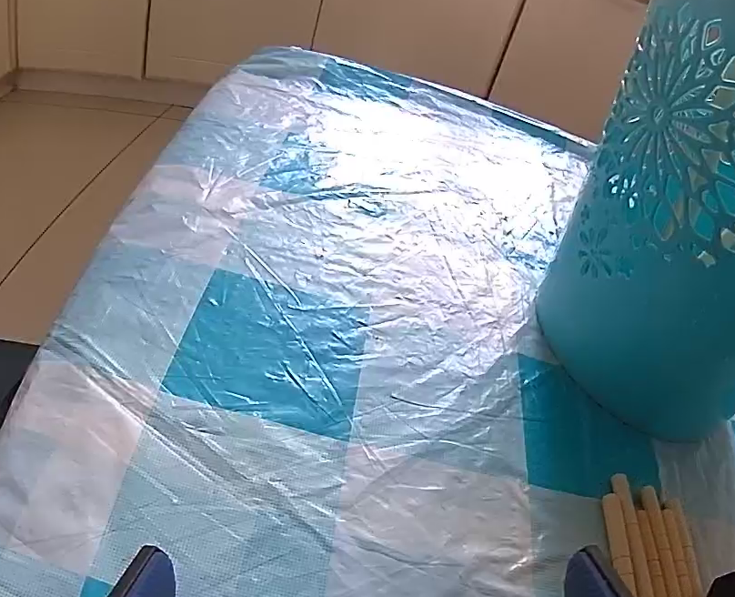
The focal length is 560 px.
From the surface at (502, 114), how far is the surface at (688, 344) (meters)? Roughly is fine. 0.26
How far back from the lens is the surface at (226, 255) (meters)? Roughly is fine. 0.21
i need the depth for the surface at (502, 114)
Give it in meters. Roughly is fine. 0.38
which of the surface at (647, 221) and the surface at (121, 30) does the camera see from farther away surface at (121, 30)
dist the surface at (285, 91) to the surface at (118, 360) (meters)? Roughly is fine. 0.22
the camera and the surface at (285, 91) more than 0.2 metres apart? Yes.
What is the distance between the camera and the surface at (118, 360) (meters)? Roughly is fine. 0.16
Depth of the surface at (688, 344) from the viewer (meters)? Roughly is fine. 0.17
